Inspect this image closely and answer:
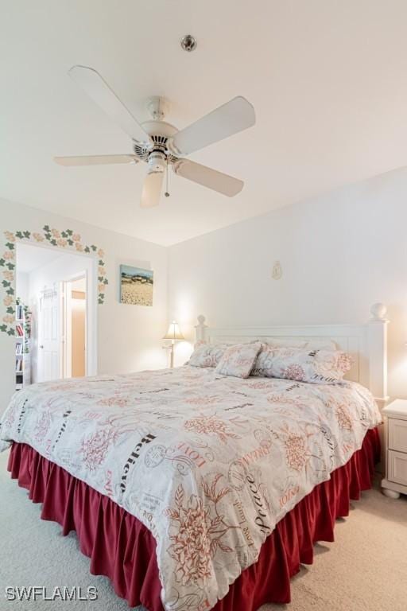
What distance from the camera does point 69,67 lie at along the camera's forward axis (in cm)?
162

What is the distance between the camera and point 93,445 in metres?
1.35

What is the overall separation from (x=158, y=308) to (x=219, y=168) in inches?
100

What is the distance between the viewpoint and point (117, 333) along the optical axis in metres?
4.13

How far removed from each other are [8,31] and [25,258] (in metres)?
4.62

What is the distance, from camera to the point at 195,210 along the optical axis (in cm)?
345

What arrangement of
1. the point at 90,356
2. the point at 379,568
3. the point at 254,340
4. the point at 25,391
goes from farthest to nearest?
1. the point at 90,356
2. the point at 254,340
3. the point at 25,391
4. the point at 379,568

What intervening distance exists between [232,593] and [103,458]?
65cm

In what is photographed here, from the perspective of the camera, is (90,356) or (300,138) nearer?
(300,138)

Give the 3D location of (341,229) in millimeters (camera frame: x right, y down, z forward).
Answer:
(1302, -717, 2916)

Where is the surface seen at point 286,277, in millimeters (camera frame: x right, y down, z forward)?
(892, -303, 3318)

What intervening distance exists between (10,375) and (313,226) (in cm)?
344

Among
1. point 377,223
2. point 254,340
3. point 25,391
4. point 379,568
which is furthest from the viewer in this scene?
point 254,340

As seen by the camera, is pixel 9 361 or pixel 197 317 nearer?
pixel 9 361

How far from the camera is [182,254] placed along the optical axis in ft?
15.0

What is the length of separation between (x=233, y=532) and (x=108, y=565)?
69 centimetres

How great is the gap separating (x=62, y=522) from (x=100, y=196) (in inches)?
106

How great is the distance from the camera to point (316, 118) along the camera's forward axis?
78.0 inches

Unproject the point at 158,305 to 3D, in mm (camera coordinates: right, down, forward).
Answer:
(-680, 6, 4676)

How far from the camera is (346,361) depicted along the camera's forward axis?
8.11 feet

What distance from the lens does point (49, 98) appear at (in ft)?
5.98

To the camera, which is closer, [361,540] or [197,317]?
[361,540]

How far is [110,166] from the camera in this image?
99.9 inches
